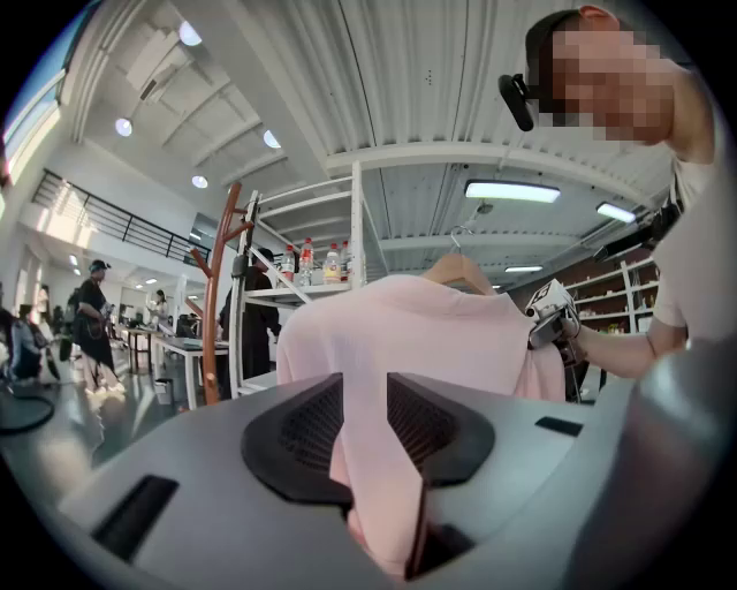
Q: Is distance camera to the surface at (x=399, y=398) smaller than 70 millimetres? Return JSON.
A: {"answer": false}
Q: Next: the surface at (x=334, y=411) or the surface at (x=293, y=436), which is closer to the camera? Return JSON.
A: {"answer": "surface at (x=293, y=436)"}
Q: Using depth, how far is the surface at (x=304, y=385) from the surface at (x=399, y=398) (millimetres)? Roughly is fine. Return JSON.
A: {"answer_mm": 59}
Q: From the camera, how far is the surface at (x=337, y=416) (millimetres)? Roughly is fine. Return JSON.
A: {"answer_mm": 103}
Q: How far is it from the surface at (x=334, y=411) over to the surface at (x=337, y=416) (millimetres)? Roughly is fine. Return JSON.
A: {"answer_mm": 6}
